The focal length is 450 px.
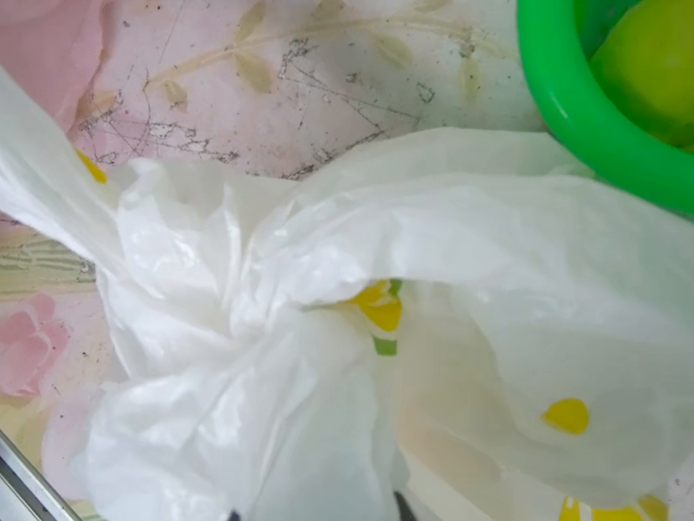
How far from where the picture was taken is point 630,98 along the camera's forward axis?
0.182 m

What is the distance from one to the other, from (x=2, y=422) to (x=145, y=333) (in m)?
0.254

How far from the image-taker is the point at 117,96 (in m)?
0.265

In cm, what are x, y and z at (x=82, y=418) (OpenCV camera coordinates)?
(-16.6, 9.2, 26.6)

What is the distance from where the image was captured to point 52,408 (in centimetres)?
26.9

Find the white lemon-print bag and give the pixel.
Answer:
(233,306)

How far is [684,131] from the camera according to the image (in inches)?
7.25

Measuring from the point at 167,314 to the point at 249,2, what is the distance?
0.699 ft

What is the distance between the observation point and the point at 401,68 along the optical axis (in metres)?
0.246

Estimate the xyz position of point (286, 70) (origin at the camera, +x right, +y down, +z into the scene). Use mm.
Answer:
(-35, -100, 253)

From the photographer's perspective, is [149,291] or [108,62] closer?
[149,291]

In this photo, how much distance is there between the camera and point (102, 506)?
0.119 m

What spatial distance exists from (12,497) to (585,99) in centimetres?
36.8

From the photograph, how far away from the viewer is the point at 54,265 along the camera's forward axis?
27.0cm

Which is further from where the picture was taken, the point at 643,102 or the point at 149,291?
the point at 643,102

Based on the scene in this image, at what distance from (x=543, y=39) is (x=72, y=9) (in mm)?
259

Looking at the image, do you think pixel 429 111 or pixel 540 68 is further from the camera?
pixel 429 111

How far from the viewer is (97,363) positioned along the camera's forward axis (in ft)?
0.871
